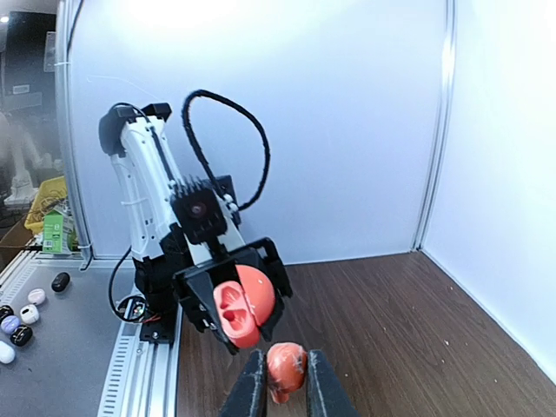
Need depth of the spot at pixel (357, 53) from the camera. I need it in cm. about 66.6 cm
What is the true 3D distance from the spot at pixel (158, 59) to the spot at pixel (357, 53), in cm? about 48.6 cm
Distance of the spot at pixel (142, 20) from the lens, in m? about 0.530 m
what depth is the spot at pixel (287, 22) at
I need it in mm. about 604 mm
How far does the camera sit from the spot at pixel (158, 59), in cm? about 57.6 cm
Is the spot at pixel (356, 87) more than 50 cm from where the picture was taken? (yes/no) yes
